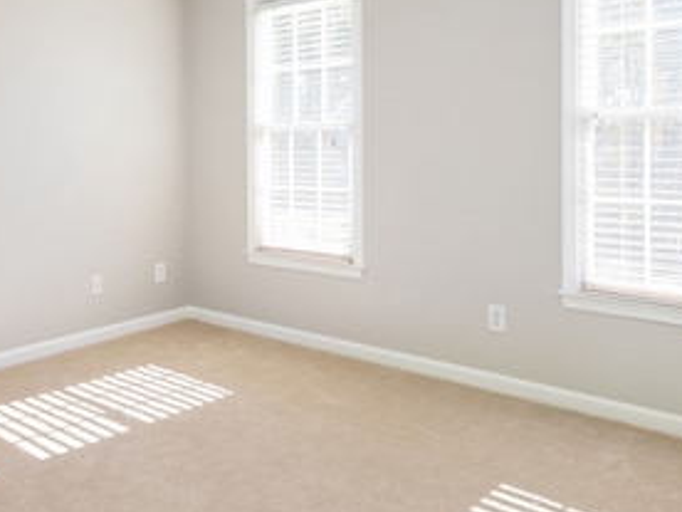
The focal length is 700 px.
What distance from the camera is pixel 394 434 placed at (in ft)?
10.5

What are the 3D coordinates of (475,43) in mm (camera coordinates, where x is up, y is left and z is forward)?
(1079, -662, 3554)

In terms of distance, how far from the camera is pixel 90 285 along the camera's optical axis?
4.26m

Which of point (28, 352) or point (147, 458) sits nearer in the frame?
point (147, 458)

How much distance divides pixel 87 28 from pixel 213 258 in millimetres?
1751

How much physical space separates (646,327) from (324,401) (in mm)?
1449

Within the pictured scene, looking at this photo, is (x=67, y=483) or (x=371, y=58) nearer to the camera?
(x=67, y=483)

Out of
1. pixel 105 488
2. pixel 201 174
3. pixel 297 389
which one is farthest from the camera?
pixel 201 174

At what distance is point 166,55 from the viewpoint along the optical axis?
459 centimetres

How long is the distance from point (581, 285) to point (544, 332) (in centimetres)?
29

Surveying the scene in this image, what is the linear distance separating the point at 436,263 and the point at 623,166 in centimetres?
104

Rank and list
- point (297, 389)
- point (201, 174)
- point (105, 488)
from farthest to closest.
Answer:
point (201, 174) → point (297, 389) → point (105, 488)

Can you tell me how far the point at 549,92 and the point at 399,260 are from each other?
3.92 feet

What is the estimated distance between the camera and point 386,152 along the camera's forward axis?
394 cm

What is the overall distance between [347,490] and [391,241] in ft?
5.40

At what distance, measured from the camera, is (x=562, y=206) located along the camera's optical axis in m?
3.42

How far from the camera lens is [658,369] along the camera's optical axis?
3.30 metres

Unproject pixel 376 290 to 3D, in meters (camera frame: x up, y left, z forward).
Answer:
(-0.17, -0.18, 4.11)

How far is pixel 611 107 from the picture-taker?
3254 millimetres

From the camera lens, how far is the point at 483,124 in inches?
142

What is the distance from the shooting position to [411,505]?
8.52ft

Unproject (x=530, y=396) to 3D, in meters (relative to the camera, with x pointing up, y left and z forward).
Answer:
(-0.64, -0.87, 3.65)

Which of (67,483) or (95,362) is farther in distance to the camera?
(95,362)
